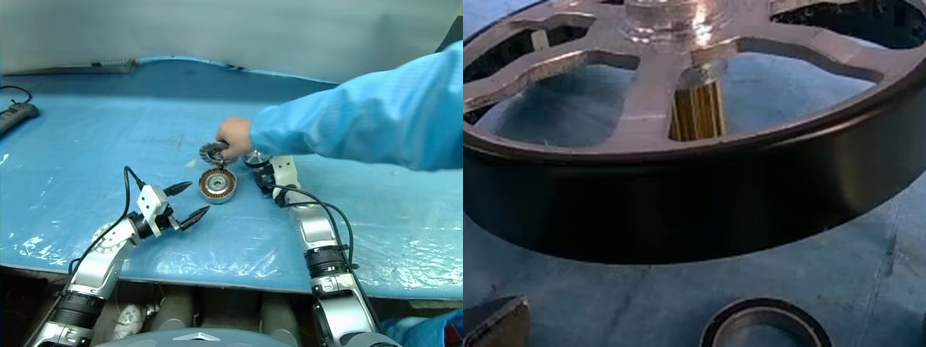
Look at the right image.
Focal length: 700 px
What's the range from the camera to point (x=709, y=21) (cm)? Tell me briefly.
10.9 centimetres or so.
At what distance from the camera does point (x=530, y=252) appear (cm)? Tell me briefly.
Approximately 11.5 centimetres.
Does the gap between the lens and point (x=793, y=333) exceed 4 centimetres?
Yes
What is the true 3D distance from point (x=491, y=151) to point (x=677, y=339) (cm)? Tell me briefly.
Looks like 3.9 centimetres.
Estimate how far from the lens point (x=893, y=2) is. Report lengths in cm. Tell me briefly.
11.9 centimetres.
